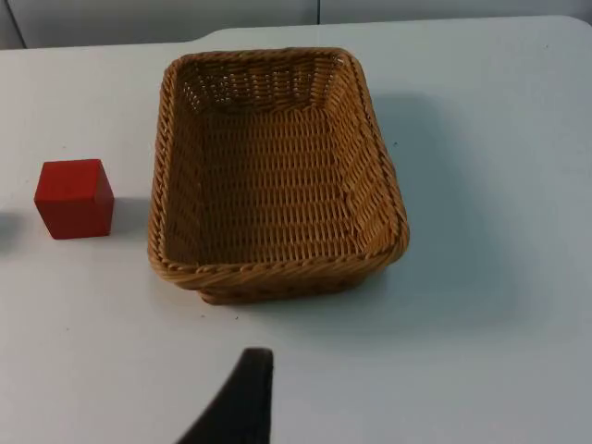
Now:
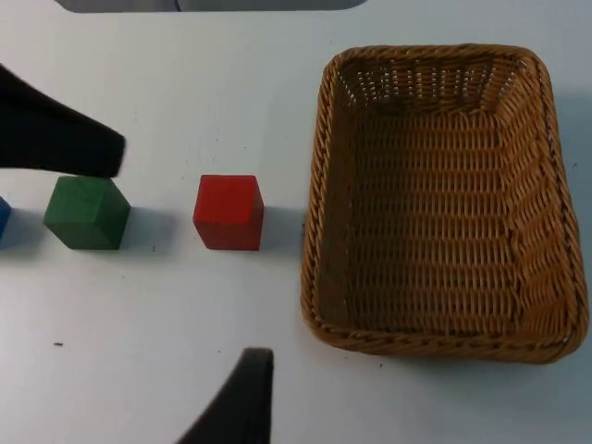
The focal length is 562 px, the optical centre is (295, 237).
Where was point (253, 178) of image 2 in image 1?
[99, 161]
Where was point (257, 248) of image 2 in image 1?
[108, 233]
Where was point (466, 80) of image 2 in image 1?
[295, 80]
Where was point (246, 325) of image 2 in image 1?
[98, 300]
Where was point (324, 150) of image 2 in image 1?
[167, 130]
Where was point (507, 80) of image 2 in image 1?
[329, 77]
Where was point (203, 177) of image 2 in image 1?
[45, 164]
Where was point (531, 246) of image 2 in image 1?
[361, 197]
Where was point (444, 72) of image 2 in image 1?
[275, 73]
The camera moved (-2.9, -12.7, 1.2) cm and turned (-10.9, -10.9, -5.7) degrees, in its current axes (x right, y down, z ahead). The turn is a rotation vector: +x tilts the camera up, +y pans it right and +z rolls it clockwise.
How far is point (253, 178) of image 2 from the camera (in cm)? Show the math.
Match in image 1: (99, 161)
Lens distortion: small
With the camera's turn undone = (99, 161) rotated by (10.9, 10.9, 5.7) degrees = (220, 40)
Parallax in y = 40 - 178 = -138 px
Pixels from centre = 40 - 237 = -197 px
Depth = (focal length * move down - pixels from centre * move ahead) / parallax = (562 * (-12.7) - (-197) * 1.2) / (-138) = (-7137.4 - (-236.4)) / (-138) = -6901 / (-138) = 50.0 cm
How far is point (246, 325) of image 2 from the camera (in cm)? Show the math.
Match in image 1: (98, 300)
Lens distortion: small
With the camera's turn undone = (98, 300) rotated by (10.9, 10.9, 5.7) degrees = (212, 178)
Parallax in y = 178 - 325 = -147 px
Pixels from centre = 178 - 237 = -59 px
Depth = (focal length * move down - pixels from centre * move ahead) / parallax = (562 * (-12.7) - (-59) * 1.2) / (-147) = (-7137.4 - (-70.8)) / (-147) = -7066.6 / (-147) = 48.1 cm
